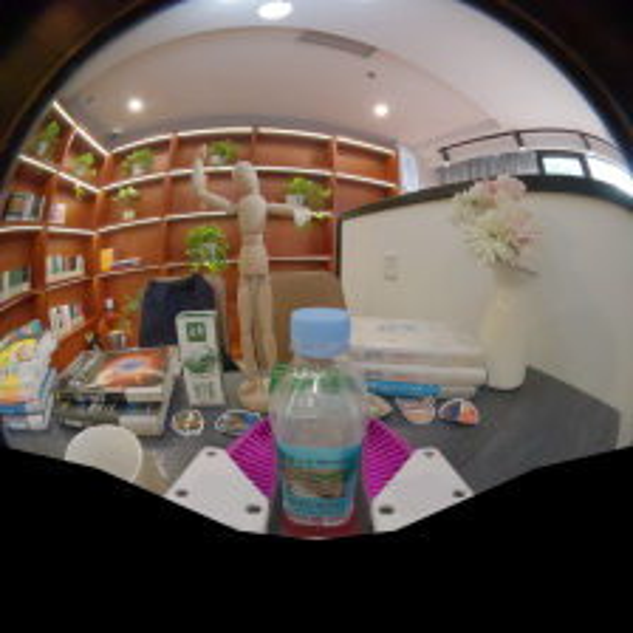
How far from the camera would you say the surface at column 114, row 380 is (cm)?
approximately 25.3 centimeters
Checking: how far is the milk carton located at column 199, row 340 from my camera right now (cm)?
approximately 29.0 centimeters
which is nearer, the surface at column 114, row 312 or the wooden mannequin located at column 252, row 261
the wooden mannequin located at column 252, row 261
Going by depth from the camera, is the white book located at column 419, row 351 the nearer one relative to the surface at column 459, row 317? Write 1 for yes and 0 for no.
1
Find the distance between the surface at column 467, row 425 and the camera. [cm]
approximately 25.0 centimeters
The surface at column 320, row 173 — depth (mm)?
approximately 2080 millimeters
